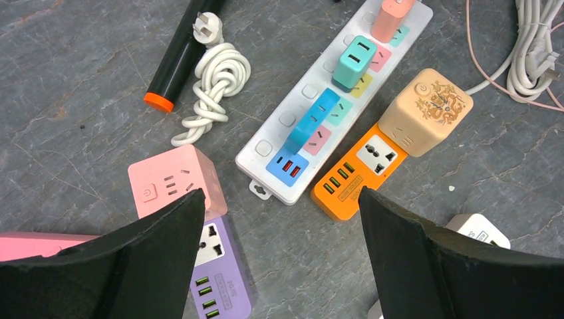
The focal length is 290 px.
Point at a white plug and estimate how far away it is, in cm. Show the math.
Location: (208, 26)
Opposite edges: (194, 31), (222, 29)
Apparent span = √((222 − 194)² + (31 − 29)²) = 28 px
Real span ≈ 3.1 cm
Depth = focal length × real span / apparent span = 290 × 3.1 / 28 = 32.1 cm
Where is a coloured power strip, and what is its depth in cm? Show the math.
Location: (281, 169)
Opposite edges: (306, 74), (360, 114)
Apparent span = √((360 − 306)² + (114 − 74)²) = 67 px
Real span ≈ 7.7 cm
Depth = focal length × real span / apparent span = 290 × 7.7 / 67 = 33.3 cm
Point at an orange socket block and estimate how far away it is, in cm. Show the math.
Location: (365, 167)
Opposite edges: (323, 211), (392, 141)
Apparent span = √((392 − 323)² + (211 − 141)²) = 98 px
Real span ≈ 10.5 cm
Depth = focal length × real span / apparent span = 290 × 10.5 / 98 = 31.1 cm
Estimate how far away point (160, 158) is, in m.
0.240
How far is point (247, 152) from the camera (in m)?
0.311
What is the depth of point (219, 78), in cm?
31.1
